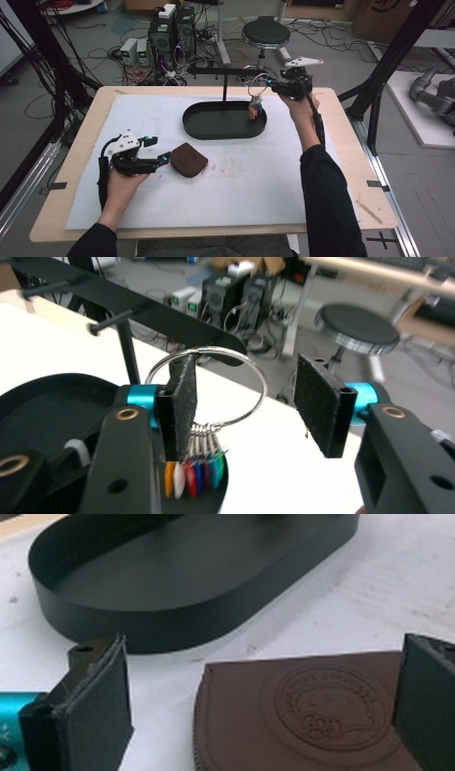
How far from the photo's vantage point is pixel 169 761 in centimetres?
19.3

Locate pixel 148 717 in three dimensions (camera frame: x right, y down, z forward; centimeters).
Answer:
(-3.9, 3.7, 21.3)

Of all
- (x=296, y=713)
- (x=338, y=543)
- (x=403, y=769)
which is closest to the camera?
(x=403, y=769)

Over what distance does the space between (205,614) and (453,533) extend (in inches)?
10.04

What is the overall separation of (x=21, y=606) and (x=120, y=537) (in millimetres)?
103

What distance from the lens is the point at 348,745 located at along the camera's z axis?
0.555ft

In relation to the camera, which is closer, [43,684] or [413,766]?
[413,766]

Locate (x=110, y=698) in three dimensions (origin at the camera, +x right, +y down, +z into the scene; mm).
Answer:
(-26, 13, 97)

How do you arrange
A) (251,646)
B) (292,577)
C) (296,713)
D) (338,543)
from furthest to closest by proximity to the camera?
(338,543) > (292,577) > (251,646) > (296,713)

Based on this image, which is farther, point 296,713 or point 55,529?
point 55,529

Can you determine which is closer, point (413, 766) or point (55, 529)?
point (413, 766)

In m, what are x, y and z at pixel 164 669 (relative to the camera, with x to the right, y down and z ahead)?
(-0.034, 0.015, 0.240)

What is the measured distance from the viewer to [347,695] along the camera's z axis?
0.190m

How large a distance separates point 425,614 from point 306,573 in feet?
0.279

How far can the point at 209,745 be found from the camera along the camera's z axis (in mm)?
168

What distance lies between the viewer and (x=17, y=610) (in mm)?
282

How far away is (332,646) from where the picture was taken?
0.842ft

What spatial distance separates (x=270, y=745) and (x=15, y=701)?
10.6 centimetres

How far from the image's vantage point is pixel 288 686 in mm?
194

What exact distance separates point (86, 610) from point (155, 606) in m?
0.058

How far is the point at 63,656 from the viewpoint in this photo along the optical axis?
248 mm

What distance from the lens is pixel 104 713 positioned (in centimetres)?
9.3

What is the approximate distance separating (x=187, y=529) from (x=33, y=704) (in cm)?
31.3
